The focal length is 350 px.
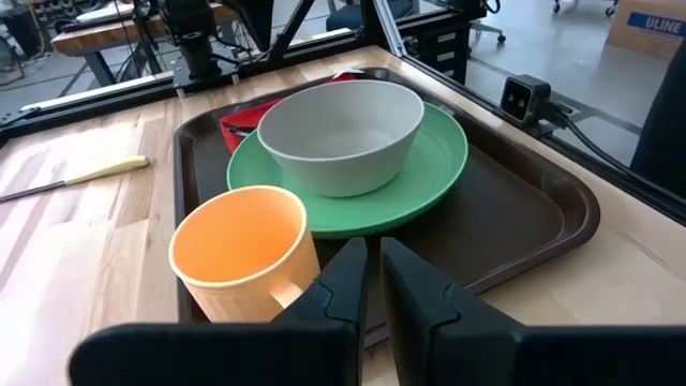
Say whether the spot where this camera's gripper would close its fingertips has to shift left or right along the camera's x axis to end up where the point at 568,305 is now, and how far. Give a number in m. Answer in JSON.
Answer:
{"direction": "right", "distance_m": 0.150}

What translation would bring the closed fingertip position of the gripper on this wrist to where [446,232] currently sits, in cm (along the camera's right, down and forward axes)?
(8.1, 1.4, 20.4)

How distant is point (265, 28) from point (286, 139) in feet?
0.49

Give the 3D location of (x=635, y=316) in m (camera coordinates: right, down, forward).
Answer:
(0.198, 0.082, 0.234)

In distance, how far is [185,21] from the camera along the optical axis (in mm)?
617

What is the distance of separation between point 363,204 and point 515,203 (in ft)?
0.47

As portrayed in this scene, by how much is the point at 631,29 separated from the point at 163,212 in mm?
3328

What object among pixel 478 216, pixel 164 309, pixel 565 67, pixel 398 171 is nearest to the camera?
pixel 164 309

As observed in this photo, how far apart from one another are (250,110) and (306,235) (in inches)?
15.12

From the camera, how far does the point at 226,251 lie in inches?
10.03

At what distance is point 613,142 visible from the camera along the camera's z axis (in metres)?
1.70

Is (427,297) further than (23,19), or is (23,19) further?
(23,19)

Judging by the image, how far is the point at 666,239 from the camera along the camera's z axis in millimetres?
277

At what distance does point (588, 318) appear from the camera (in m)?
0.24

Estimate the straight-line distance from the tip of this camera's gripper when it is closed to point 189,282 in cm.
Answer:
12.9

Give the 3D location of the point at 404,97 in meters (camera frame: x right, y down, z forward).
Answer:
(0.064, -0.107, 0.377)

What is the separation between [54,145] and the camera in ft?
1.93

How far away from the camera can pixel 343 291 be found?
0.07 m

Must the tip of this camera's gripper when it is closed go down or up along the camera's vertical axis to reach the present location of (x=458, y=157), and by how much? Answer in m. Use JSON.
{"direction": "up", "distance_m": 0.058}

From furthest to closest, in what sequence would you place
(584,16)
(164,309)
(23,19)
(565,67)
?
(23,19)
(584,16)
(565,67)
(164,309)

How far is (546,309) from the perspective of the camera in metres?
0.25

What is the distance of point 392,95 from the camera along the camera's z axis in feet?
1.29

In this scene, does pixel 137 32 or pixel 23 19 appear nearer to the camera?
pixel 137 32

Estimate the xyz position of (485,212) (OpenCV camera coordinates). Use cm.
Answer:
(13.1, 1.6, 32.5)

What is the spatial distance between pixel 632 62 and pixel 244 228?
3060 millimetres

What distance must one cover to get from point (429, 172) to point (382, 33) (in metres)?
0.48

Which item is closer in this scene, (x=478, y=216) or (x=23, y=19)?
(x=478, y=216)
